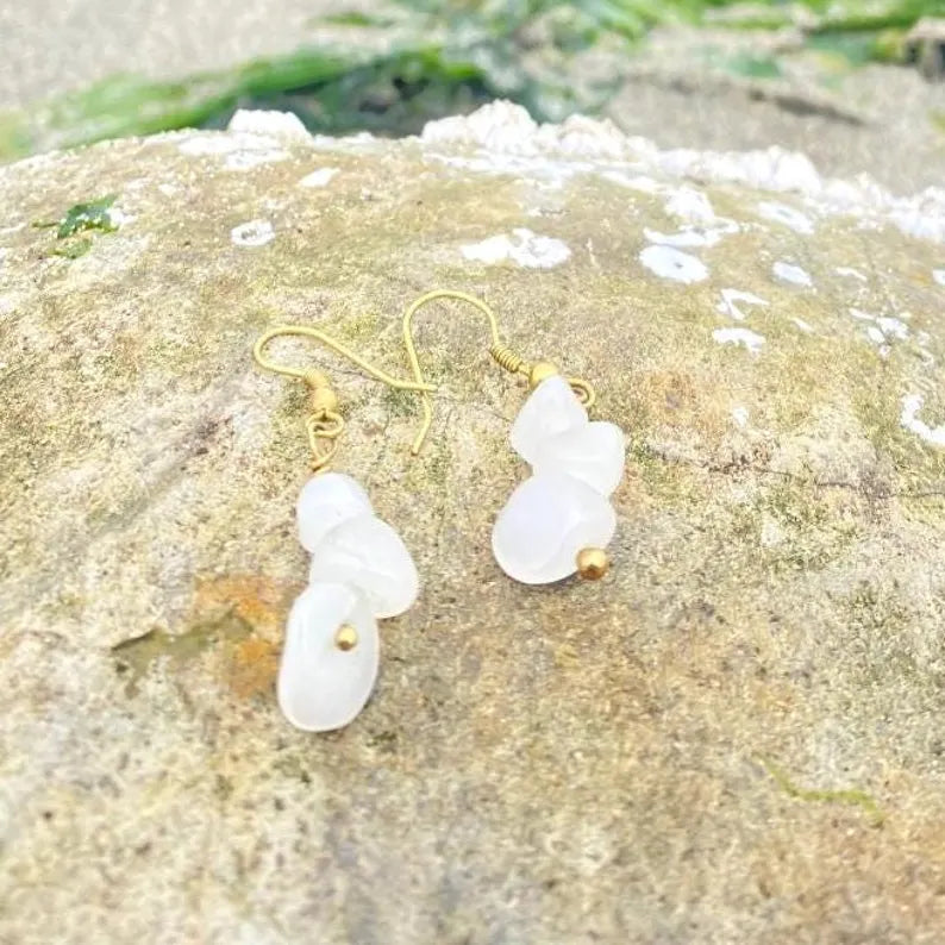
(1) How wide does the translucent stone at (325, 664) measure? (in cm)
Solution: 0.9 cm
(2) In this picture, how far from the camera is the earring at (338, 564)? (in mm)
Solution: 170 mm
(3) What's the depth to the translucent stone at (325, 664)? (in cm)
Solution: 16.2 cm
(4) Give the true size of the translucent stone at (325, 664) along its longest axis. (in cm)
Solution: 1.4 cm
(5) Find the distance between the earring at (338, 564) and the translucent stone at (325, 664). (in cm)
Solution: 1.2 cm
